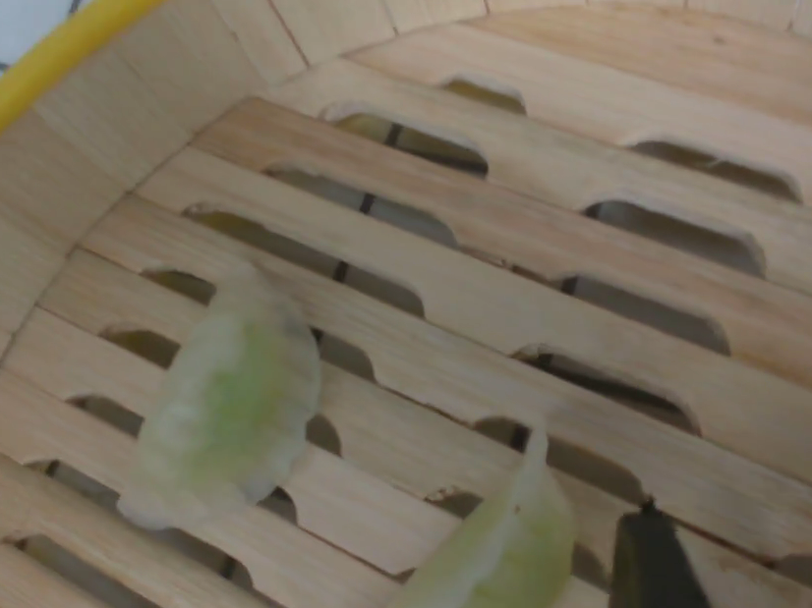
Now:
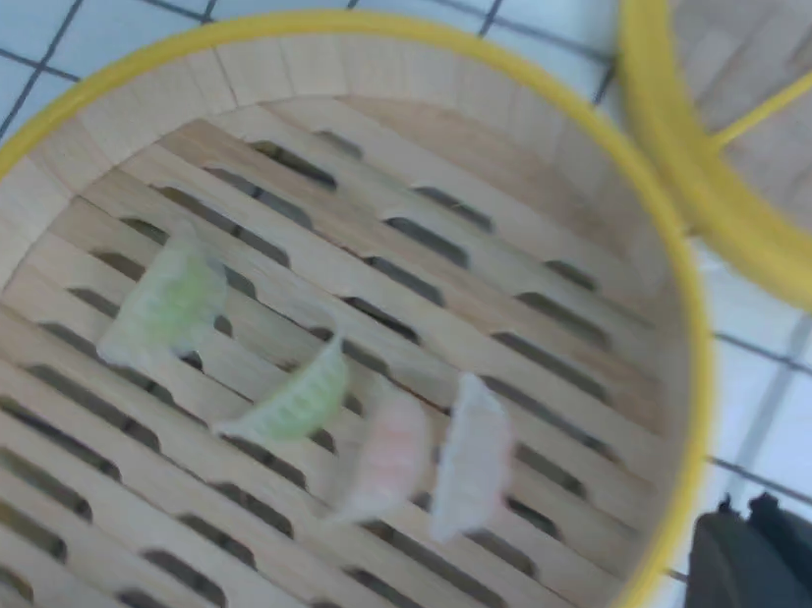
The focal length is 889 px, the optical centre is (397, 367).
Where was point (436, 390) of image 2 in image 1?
[747, 521]
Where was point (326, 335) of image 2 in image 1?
[513, 435]
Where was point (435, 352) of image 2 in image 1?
[727, 442]
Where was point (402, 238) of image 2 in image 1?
[621, 236]
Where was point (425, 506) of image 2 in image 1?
out of view
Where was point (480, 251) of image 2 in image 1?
[779, 239]
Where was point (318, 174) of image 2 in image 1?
[451, 151]
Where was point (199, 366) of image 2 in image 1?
[291, 516]
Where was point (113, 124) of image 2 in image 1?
[100, 117]
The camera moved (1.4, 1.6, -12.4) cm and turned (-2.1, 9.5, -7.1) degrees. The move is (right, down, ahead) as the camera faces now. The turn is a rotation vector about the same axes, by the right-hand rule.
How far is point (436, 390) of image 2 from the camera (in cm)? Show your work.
Match in image 1: (747, 521)
Lens distortion: small
With the camera's turn undone = (747, 521) rotated by (2.1, -9.5, 7.1) degrees = (566, 512)
Shift in x = 566 - 436 = 130 px
Pixels from centre = 566 - 397 = 169 px
Depth = (focal length · move right - pixels from centre · move ahead) / shift = (889 · 1.4 - 169 · (-12.4)) / 130 = (1244.6 - (-2095.6)) / 130 = 3340.2 / 130 = 25.7 cm
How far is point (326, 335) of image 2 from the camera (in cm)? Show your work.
Match in image 1: (513, 435)
Lens distortion: small
With the camera's turn undone = (513, 435) rotated by (2.1, -9.5, 7.1) degrees = (358, 407)
Shift in y = 407 - 335 = 72 px
Pixels from centre = 407 - 367 = 40 px
Depth = (focal length · move down - pixels from centre · move ahead) / shift = (889 · 1.6 - 40 · (-12.4)) / 72 = (1422.4 - (-496)) / 72 = 1918.4 / 72 = 26.6 cm
